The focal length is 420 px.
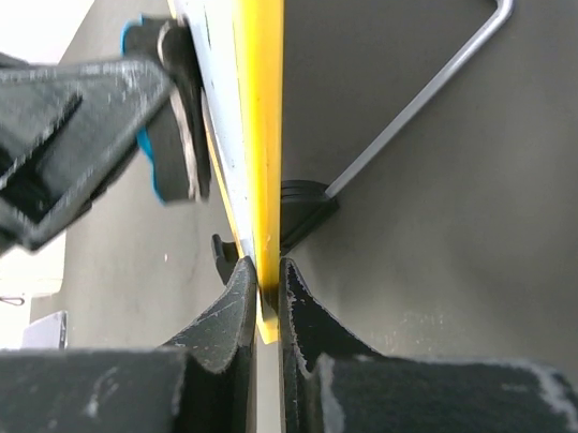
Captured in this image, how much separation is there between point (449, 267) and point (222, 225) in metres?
0.157

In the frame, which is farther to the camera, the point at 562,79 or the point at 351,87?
the point at 351,87

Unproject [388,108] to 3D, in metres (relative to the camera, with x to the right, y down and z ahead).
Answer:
(0.042, -0.046, 0.178)

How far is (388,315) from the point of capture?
169 mm

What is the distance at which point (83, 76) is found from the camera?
0.153 metres

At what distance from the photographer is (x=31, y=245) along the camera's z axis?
6.47 inches

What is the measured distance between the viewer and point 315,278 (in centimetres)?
20.2

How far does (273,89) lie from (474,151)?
0.103 m

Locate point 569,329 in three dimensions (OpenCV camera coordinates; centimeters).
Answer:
(8.1, 3.3, 12.1)

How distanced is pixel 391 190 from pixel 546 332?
74 millimetres

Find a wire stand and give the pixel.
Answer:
(435, 85)

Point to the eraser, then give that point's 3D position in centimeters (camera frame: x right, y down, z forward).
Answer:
(160, 153), at (-5.2, -2.5, 16.8)

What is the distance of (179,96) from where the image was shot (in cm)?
15.7

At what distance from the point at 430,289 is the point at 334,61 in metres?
0.119

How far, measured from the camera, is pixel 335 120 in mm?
201

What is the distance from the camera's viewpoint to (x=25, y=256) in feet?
1.860

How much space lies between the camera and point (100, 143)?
0.526 ft

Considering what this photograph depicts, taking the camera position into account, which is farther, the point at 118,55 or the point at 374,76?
the point at 118,55

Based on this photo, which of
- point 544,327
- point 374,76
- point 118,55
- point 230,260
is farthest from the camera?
point 118,55
